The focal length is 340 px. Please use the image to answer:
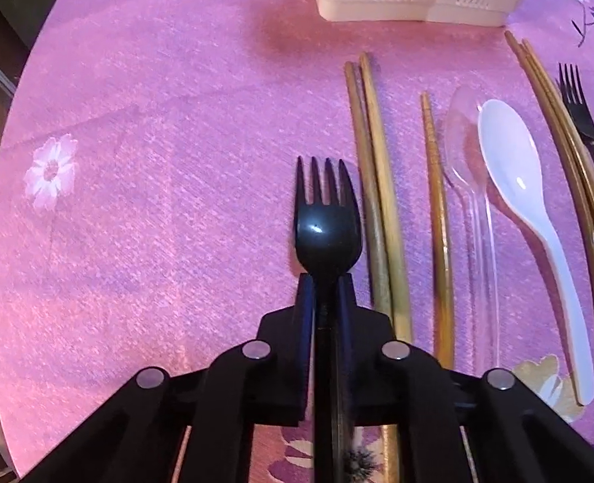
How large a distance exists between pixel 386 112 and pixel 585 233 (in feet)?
0.425

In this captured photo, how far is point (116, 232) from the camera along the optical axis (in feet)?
0.470

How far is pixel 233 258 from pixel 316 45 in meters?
0.122

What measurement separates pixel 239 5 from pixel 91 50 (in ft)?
0.349

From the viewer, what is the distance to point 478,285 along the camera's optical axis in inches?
5.25

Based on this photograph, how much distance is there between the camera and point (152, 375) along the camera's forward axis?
0.240 ft

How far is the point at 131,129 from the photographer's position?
155mm

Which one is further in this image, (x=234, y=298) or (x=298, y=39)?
(x=298, y=39)

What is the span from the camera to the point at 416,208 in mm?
142

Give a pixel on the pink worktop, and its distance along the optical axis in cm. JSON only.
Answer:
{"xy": [161, 171], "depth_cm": 14.9}

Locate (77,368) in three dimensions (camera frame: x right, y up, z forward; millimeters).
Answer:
(-105, -63, 129)

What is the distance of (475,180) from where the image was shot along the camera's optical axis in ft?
0.472

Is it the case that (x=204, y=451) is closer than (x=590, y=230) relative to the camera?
Yes

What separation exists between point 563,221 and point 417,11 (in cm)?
14.7

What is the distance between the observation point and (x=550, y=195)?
141 millimetres

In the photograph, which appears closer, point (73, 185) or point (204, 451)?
point (204, 451)

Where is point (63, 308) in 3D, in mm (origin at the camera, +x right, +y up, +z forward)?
(-113, -36, 134)

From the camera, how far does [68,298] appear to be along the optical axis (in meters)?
0.135
